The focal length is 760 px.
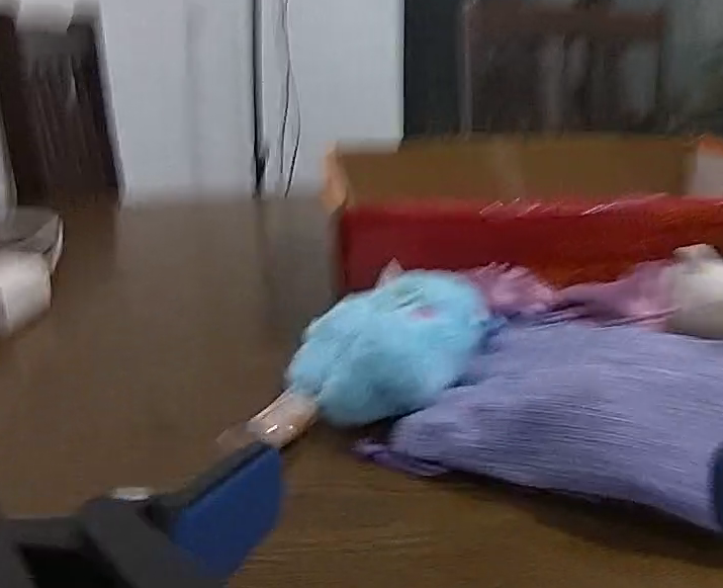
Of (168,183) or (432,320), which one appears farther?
(168,183)

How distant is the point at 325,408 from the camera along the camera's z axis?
0.310 metres

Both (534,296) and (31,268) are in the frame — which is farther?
(31,268)

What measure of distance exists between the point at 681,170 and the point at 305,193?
0.362 meters

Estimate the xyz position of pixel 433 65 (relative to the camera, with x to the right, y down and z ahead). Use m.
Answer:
(0.195, -0.659, 2.116)

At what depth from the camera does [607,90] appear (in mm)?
1438

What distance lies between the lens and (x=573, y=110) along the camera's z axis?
1.466 m

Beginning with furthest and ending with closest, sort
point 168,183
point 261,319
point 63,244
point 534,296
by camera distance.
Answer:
point 168,183
point 63,244
point 261,319
point 534,296

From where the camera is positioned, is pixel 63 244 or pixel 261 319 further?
pixel 63 244

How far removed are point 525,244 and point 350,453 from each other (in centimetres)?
16.2

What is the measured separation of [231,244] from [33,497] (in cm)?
34.2

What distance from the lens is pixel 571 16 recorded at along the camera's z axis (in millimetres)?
1304

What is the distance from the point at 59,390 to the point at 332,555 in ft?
0.624

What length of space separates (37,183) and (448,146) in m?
0.529

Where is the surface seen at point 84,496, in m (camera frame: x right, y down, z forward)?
(-0.110, 0.078, 0.275)

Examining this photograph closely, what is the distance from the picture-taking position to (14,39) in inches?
30.97

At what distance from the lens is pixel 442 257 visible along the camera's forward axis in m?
0.395

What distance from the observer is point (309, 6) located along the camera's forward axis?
1926mm

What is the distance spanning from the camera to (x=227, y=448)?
0.305 metres

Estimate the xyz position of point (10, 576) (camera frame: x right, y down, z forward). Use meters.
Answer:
(-0.042, 0.033, 0.078)

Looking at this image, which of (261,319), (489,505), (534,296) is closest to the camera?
(489,505)

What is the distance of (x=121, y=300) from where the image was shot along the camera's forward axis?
48.4 cm

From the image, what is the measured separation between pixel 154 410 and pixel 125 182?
48.45 inches
